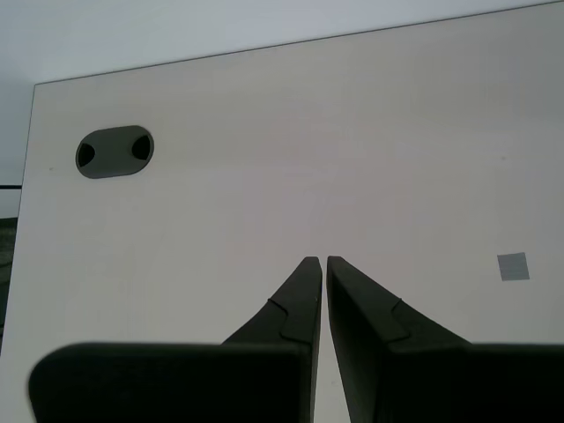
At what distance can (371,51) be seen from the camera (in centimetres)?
38.4

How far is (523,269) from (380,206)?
0.14m

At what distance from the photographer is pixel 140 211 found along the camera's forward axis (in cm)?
38.4

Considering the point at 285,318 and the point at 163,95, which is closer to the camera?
the point at 285,318

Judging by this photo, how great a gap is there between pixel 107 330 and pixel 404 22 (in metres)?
0.46

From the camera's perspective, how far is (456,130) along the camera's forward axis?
34.6 centimetres

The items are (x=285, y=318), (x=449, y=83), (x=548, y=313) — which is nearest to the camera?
(x=285, y=318)

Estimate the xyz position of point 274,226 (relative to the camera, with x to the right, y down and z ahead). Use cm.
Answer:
(-1.5, 1.3, 35.4)

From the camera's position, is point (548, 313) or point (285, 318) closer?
point (285, 318)

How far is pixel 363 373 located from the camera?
0.226ft

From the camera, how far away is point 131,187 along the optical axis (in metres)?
0.39

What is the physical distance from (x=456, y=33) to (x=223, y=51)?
10.28 inches

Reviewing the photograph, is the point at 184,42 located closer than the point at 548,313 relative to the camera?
No

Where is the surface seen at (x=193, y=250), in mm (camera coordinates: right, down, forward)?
(-100, 38, 363)

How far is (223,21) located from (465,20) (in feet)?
0.86

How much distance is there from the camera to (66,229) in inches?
15.55

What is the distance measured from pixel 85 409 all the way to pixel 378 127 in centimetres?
36.3

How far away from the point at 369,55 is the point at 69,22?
0.31m

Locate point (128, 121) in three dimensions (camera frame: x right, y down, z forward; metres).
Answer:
(-0.193, -0.112, 0.413)

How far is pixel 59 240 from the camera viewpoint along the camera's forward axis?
0.39 meters

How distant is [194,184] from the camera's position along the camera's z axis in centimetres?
38.0

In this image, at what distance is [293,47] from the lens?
1.311 ft

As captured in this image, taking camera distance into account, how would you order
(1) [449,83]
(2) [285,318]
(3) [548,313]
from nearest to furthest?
(2) [285,318] → (3) [548,313] → (1) [449,83]
